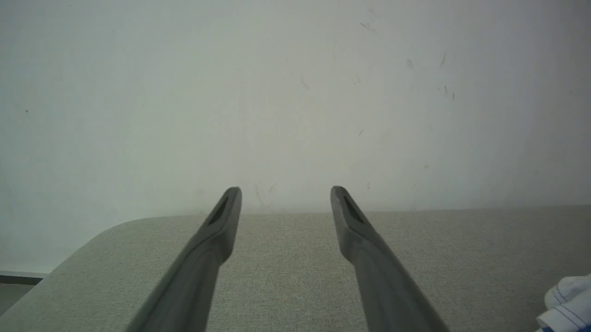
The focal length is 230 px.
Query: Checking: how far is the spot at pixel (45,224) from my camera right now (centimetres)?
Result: 62.7 centimetres
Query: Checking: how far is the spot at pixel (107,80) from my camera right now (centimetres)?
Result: 45.7 centimetres
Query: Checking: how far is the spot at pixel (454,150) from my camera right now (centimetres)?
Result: 49.9 centimetres
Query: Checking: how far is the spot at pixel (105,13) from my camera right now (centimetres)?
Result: 40.8 centimetres
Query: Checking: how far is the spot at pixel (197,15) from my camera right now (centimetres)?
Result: 40.7 centimetres
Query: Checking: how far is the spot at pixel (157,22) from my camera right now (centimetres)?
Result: 41.4 centimetres
